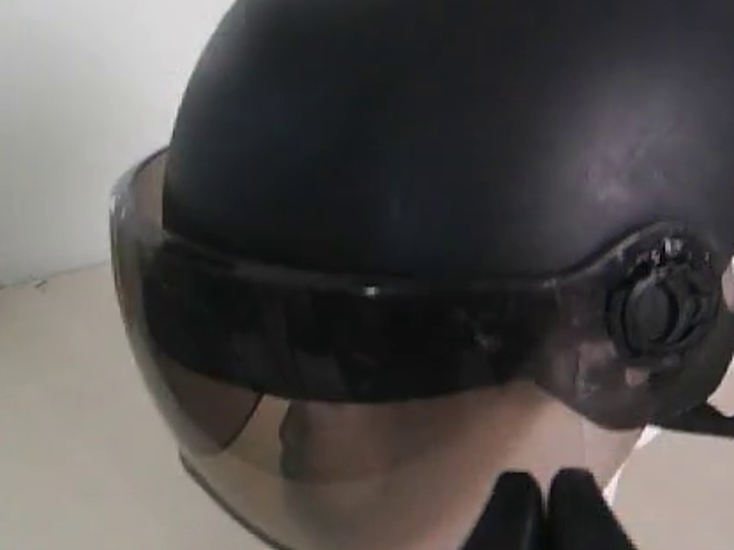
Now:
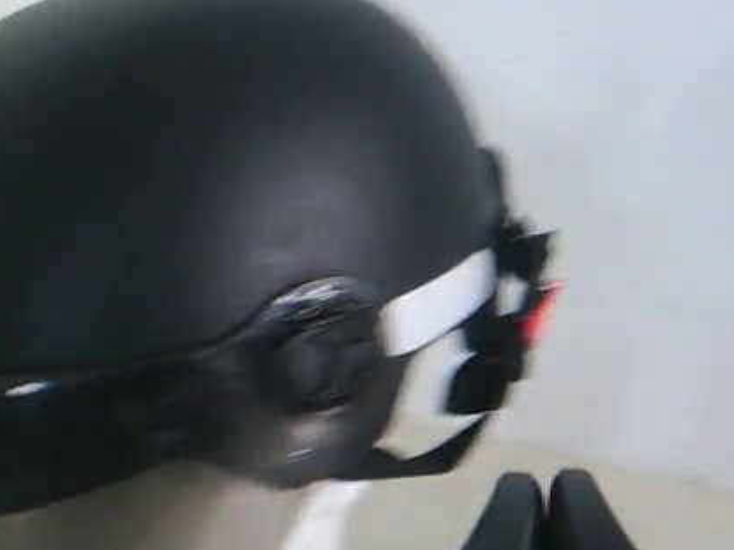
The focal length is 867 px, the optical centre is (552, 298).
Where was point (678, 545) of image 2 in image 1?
out of view
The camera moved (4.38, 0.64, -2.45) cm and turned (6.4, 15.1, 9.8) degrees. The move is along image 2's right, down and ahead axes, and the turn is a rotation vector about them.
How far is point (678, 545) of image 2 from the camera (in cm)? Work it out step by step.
In image 1: out of view, so can't triangulate
Estimated depth ≈ 66.6 cm
